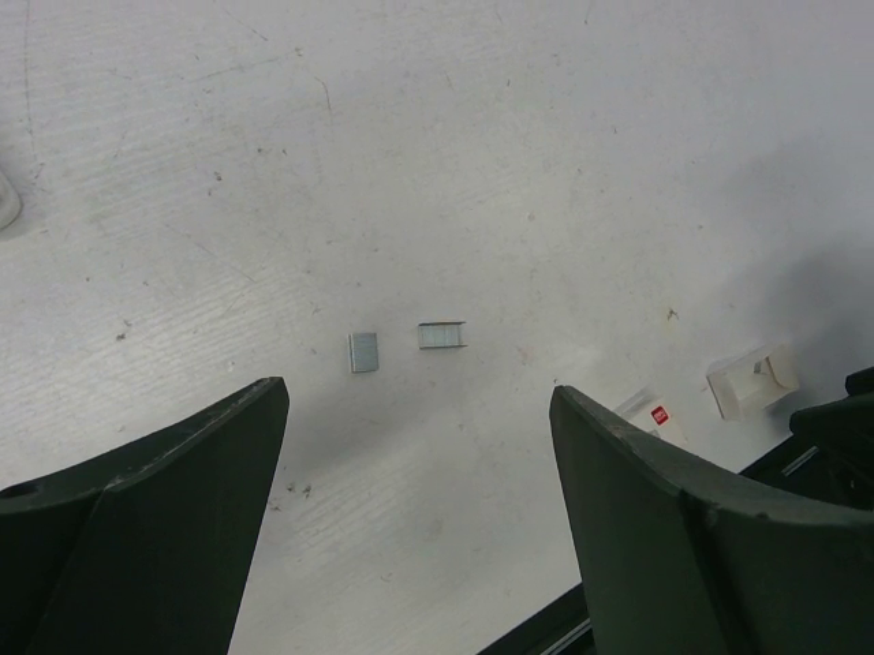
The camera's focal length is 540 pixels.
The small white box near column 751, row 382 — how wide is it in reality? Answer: Around 3.4cm
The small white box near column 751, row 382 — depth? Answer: Around 33.1cm
